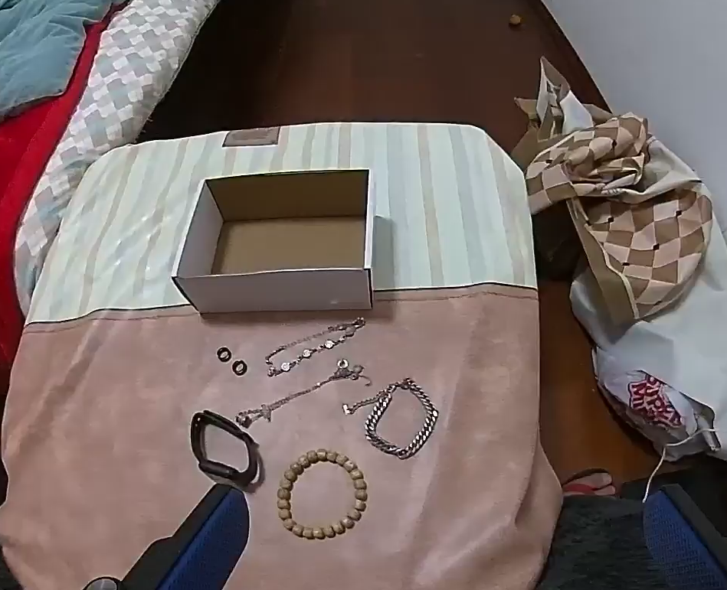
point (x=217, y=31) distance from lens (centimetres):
163
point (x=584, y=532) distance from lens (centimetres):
32
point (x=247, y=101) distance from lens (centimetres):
136
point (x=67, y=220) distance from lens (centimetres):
55
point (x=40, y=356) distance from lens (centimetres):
45
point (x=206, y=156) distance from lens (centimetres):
58
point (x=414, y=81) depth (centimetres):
137
